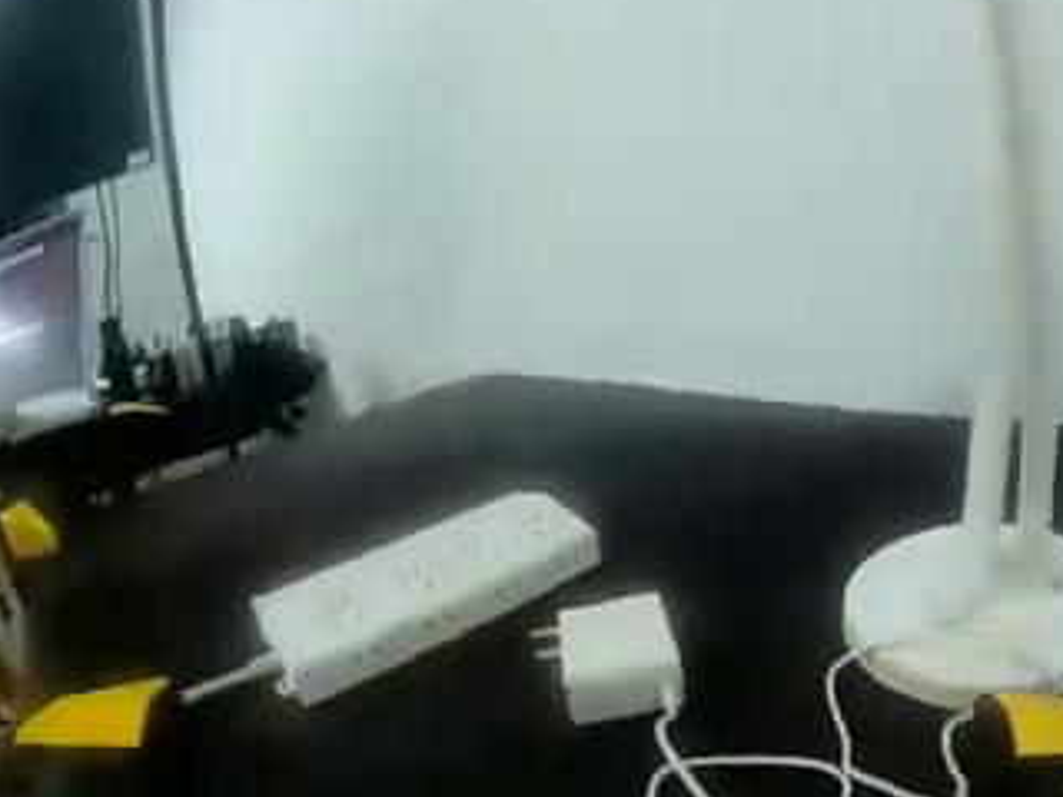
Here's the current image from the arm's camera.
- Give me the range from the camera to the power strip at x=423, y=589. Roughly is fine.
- 37 centimetres
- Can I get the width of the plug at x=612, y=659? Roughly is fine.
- 5 centimetres
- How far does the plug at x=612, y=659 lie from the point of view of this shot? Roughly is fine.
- 29 centimetres
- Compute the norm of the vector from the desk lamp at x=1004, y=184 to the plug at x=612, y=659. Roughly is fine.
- 26 centimetres
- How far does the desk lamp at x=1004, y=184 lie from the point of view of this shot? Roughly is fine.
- 24 centimetres
